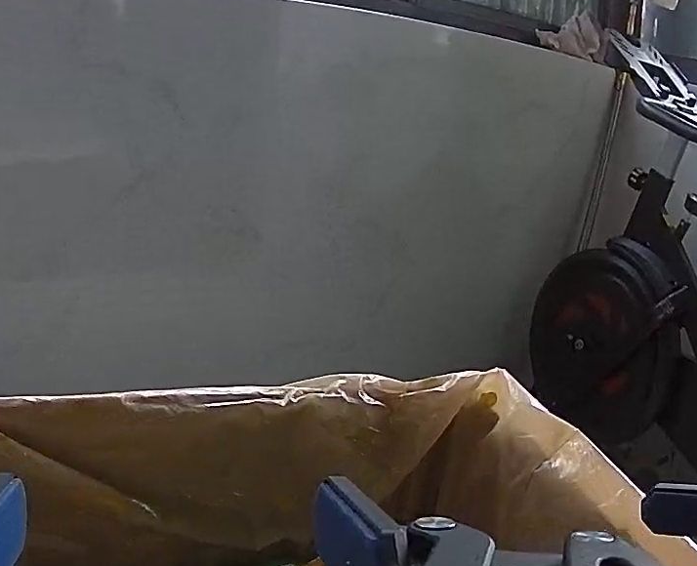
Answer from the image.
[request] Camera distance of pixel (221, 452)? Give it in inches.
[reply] 12.9 inches, roughly.
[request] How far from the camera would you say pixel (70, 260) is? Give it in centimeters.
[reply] It's 134.1 centimeters away.
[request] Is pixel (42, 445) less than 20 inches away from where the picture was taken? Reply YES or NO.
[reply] YES
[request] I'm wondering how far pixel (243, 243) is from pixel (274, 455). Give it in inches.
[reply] Looks like 47.8 inches.
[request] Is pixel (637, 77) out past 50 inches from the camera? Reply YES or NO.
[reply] YES
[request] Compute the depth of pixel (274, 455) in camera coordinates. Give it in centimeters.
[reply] I'd say 33.7 centimeters.
